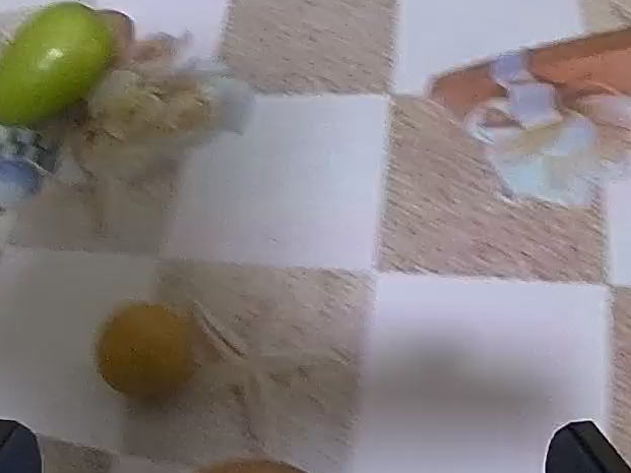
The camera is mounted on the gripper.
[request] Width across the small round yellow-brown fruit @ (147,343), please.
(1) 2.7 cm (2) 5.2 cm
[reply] 1
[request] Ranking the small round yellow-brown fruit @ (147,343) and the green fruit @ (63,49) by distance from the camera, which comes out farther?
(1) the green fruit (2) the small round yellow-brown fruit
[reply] 1
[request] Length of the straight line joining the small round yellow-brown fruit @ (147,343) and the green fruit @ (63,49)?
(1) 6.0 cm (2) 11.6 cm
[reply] 2
